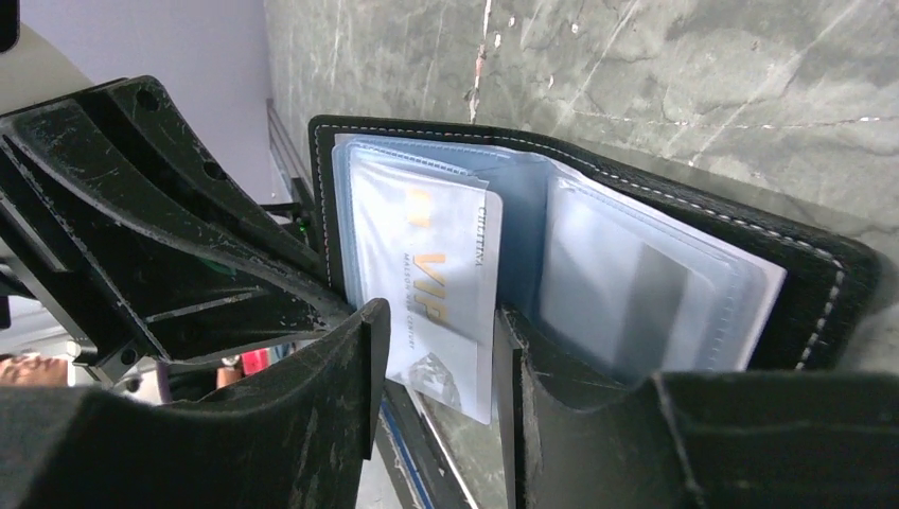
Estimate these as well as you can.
Input: How far to the left or right of where the gripper is pointing is the card holder at [831, 267]?
Output: right by 6.5 cm
Input: Estimate the distance from the camera to the card holder at [831, 267].
Output: 7.2 cm
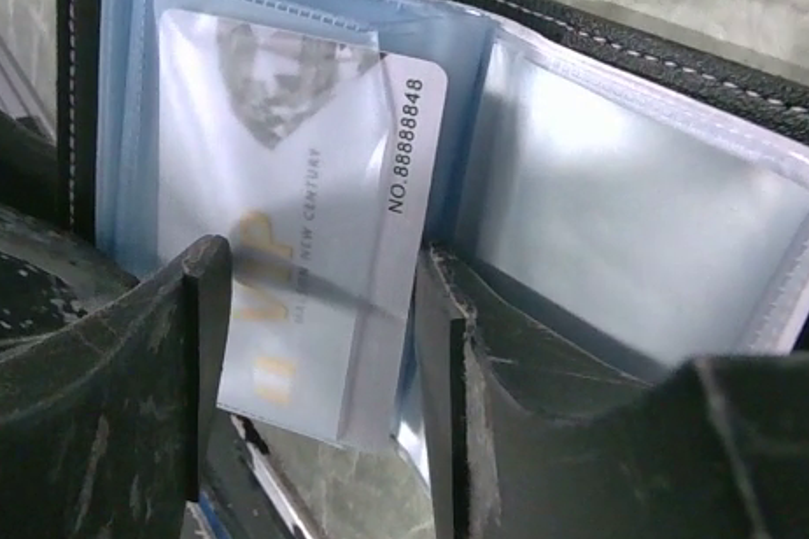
Input: How far to the left or right of where the gripper is pointing is the black stitched folding card holder at [701, 212]?
Output: right by 5.3 cm
Input: Estimate the distance from the camera to the black stitched folding card holder at [701, 212].
Output: 10.1 cm
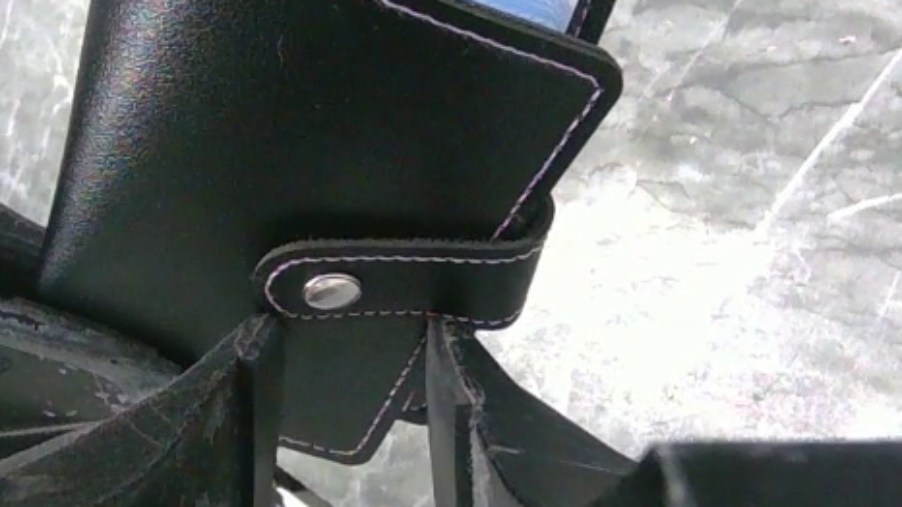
Input: Estimate the distance from the camera to the card holder at [345, 84].
Output: 11.7 cm
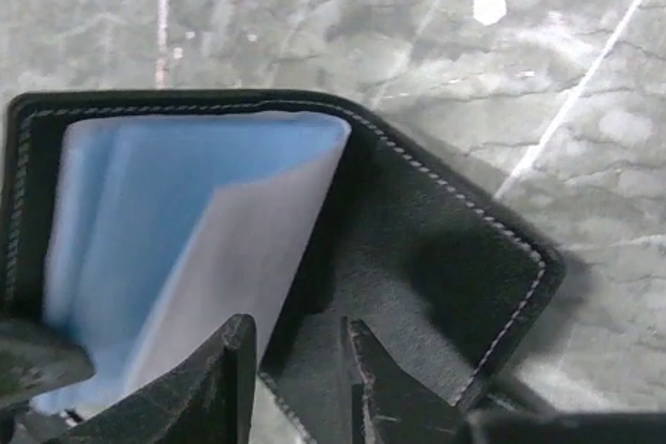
Input: Estimate the distance from the camera to the black stitched folding card holder at [203, 206].
Output: 15.4 cm
